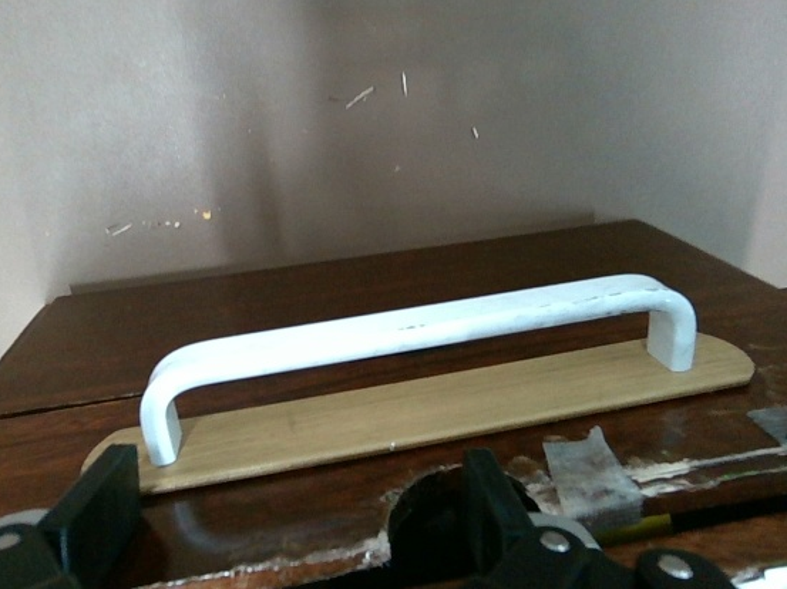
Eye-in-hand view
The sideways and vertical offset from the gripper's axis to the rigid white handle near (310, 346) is 0.3 cm right and 3.8 cm up.
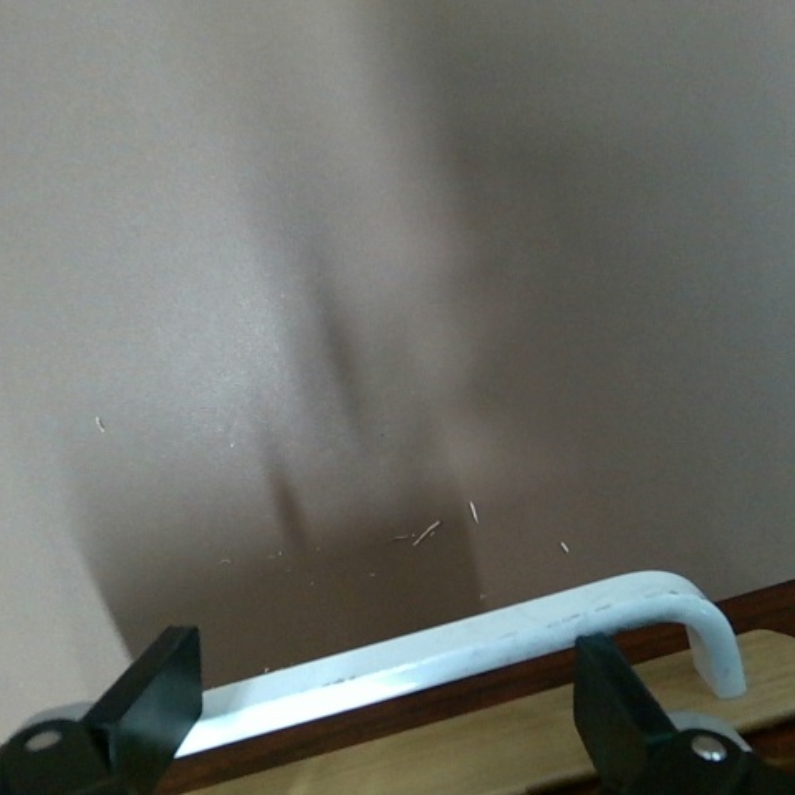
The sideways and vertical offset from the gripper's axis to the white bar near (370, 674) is 0.4 cm left and 0.1 cm down.
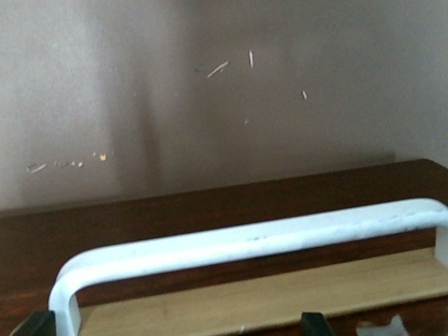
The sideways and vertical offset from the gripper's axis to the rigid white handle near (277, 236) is 3.7 cm right and 3.7 cm up.
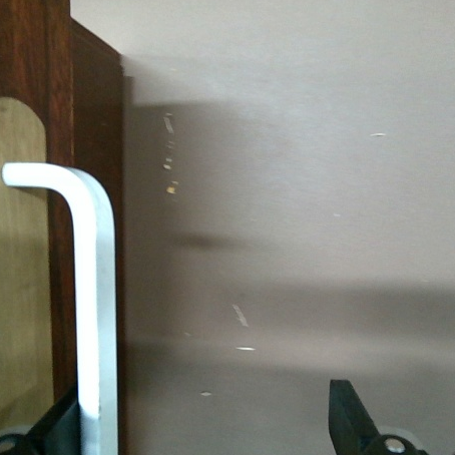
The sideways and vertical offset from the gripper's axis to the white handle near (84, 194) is 3.7 cm left and 8.0 cm up.
